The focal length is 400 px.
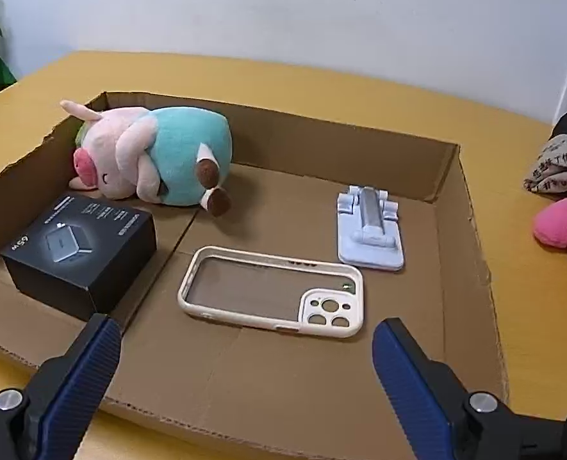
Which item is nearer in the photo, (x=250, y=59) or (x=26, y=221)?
(x=26, y=221)

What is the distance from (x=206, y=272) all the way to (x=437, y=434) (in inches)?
11.56

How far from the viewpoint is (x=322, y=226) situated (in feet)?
1.36

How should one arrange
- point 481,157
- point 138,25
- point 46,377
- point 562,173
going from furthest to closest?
point 138,25 > point 481,157 > point 562,173 > point 46,377

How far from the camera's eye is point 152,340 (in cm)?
28.9

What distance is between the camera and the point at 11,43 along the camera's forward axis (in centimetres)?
93.9

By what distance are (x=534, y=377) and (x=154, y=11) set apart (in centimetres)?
104.5

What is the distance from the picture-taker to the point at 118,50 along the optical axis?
930mm

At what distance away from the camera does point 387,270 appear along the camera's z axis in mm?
372

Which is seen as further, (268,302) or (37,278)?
(268,302)

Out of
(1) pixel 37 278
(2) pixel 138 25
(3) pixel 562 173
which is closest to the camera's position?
(1) pixel 37 278

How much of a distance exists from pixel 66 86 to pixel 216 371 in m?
0.73

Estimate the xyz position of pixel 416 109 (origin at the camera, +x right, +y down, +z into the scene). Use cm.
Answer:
(27.3, -24.1, 74.1)

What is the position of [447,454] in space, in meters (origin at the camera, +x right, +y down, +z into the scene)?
(0.036, 0.048, 0.069)

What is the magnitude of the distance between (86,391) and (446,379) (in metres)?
0.09

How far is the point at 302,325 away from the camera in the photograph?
0.31 meters

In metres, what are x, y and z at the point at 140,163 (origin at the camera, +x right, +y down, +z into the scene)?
(-0.138, -0.064, 0.360)

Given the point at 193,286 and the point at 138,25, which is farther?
the point at 138,25

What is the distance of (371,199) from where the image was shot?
16.35 inches

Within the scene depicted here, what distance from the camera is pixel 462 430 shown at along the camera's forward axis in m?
0.07

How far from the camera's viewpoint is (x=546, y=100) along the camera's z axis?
80.4 centimetres

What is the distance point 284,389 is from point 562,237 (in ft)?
1.32

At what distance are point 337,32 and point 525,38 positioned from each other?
1.537ft
